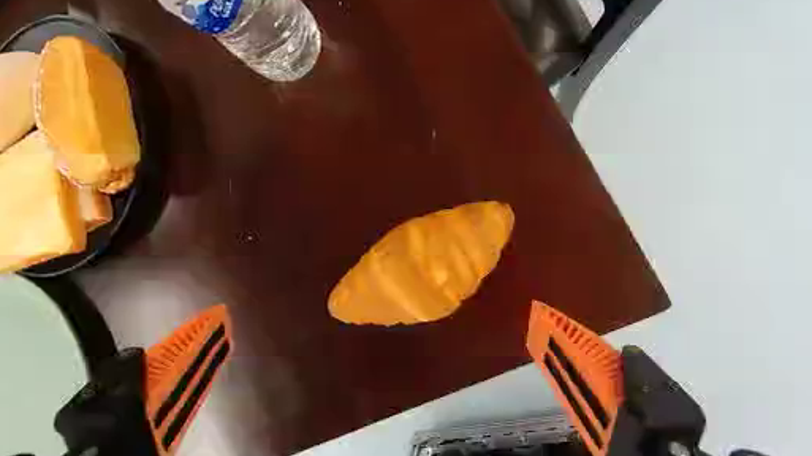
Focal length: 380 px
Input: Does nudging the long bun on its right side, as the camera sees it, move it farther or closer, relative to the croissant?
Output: Farther
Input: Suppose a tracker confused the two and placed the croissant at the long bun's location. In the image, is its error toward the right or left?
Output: Left
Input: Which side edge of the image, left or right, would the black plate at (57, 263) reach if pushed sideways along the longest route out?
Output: Right
